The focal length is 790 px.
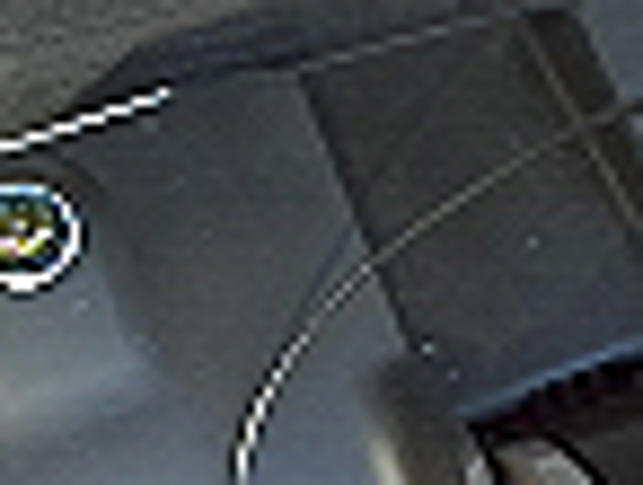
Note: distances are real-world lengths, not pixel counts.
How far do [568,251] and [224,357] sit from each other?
0.227 m

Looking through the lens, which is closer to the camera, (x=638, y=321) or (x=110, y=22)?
(x=638, y=321)

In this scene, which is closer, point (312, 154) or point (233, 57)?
point (312, 154)

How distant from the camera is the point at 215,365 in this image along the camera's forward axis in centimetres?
40.3

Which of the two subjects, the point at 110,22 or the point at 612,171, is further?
the point at 110,22

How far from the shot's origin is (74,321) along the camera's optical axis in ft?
1.291

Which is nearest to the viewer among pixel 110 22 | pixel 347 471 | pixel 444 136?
pixel 347 471

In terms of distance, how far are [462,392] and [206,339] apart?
149 mm

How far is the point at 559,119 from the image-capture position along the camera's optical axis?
531mm

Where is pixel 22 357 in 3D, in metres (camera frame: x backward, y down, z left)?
(-0.384, 0.056, 0.148)

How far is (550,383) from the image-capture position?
461mm

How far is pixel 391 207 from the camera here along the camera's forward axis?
48.6cm

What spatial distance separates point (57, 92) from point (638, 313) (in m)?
0.490

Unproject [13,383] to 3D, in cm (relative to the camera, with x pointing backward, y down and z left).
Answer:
(-38.0, 6.9, 15.1)

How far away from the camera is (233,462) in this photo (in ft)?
1.282

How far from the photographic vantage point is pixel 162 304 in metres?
0.406

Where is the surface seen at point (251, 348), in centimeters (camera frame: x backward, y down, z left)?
(-41.0, 5.5, 3.7)

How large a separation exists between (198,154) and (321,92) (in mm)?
112

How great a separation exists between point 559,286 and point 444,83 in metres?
0.152

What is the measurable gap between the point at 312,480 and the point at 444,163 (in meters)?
0.217

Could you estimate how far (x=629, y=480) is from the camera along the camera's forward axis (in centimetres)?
34.5

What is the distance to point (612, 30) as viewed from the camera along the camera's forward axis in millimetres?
514

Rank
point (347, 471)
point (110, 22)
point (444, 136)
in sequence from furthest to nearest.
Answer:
point (110, 22), point (444, 136), point (347, 471)
